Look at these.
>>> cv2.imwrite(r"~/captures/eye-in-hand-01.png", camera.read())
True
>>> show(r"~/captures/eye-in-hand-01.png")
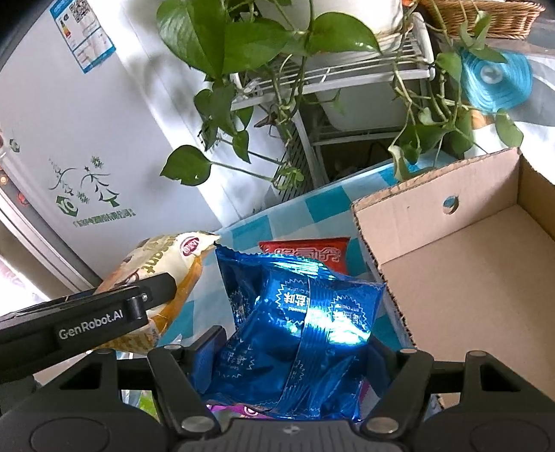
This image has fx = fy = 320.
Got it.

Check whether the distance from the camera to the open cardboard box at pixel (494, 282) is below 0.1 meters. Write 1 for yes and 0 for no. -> 0
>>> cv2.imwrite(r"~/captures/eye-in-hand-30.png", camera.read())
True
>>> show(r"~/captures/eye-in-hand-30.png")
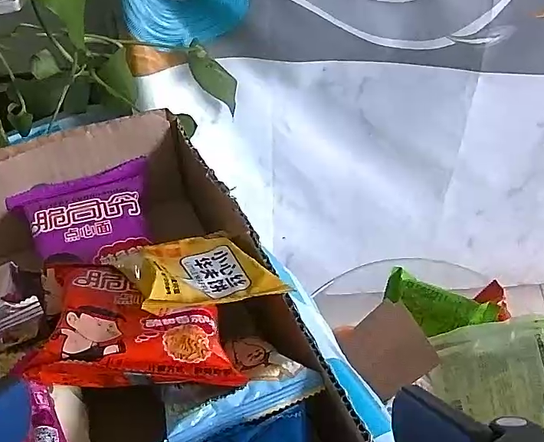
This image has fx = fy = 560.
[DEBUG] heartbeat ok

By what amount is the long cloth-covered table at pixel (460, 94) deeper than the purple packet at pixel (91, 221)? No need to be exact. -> about 0.17 meters
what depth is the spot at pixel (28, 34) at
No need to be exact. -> about 0.38 meters
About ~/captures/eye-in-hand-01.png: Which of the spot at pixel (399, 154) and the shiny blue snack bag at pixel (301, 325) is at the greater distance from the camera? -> the spot at pixel (399, 154)
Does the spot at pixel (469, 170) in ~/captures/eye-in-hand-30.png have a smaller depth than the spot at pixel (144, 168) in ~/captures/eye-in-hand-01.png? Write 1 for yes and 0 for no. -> 0
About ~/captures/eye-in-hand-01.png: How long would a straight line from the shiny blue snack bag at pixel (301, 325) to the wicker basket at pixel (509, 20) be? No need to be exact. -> about 0.48 meters
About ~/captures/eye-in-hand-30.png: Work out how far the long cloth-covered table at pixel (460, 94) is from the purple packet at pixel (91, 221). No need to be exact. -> about 0.35 meters
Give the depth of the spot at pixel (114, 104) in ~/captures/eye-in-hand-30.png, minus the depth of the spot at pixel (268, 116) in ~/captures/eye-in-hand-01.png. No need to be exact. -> 0.10 meters
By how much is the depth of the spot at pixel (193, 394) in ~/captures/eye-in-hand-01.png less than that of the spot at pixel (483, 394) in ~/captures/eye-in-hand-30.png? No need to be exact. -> 0.41 meters
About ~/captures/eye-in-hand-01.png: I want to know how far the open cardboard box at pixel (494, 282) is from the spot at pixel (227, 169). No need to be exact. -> about 0.38 meters
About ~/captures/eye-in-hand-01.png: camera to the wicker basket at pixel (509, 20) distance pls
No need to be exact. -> about 0.28 meters
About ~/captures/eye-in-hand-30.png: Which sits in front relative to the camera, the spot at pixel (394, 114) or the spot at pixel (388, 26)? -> the spot at pixel (388, 26)
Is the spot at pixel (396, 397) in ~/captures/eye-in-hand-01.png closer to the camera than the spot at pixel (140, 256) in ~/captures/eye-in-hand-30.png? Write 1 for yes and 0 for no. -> 1
